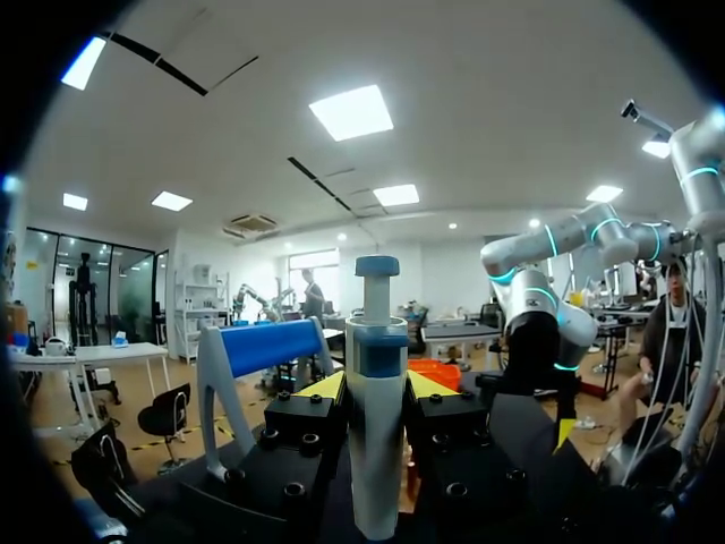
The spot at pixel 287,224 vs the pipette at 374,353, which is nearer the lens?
The pipette at 374,353
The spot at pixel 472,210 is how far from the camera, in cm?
Around 383.8 cm
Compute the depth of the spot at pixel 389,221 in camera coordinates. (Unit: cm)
Around 434.0 cm
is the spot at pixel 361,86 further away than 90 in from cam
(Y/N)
N
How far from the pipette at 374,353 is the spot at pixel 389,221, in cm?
Around 442.6 cm
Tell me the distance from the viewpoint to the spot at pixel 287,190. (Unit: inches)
Around 119.8 in
